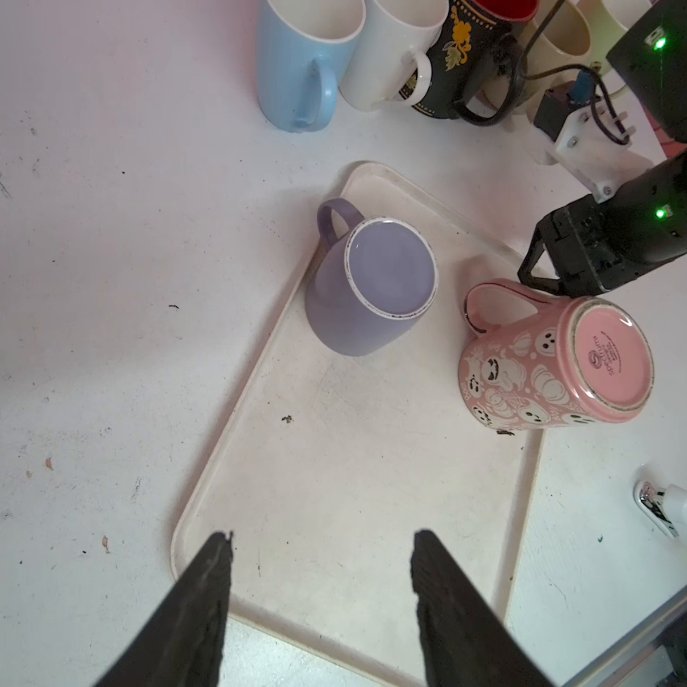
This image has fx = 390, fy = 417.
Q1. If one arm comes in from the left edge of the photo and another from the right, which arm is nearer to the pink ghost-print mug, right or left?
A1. right

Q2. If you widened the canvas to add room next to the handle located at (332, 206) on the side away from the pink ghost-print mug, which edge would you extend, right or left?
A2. left

